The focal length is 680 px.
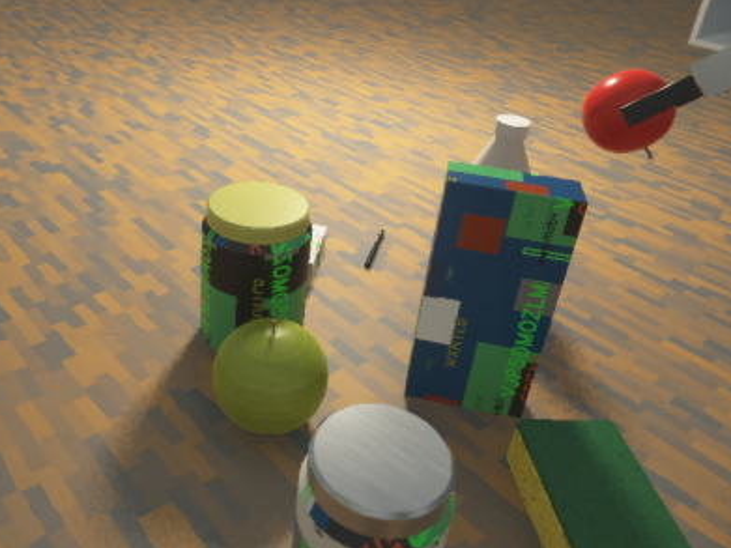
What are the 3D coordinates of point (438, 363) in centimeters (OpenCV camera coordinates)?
(5.3, 6.6, 52.1)

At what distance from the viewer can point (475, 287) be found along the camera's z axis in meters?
0.482

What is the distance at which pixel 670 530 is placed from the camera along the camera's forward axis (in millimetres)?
424

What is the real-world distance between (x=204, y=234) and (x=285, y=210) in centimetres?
6.4

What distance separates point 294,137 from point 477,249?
0.563 meters

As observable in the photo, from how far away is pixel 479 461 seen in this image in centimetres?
49.8

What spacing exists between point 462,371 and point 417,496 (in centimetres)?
25.3

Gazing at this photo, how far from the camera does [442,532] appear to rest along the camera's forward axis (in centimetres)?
28.6

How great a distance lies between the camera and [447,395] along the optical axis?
536 millimetres

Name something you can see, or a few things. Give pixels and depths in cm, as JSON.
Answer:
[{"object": "box", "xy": [492, 285], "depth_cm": 47.9}, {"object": "sponge", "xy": [597, 513], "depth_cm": 42.6}, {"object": "jar", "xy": [253, 257], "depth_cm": 48.9}]

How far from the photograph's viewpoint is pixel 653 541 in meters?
0.416

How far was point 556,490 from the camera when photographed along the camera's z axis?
1.430ft

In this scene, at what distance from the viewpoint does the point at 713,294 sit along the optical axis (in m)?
0.736

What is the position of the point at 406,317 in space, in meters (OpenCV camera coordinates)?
(0.036, 0.038, 0.631)
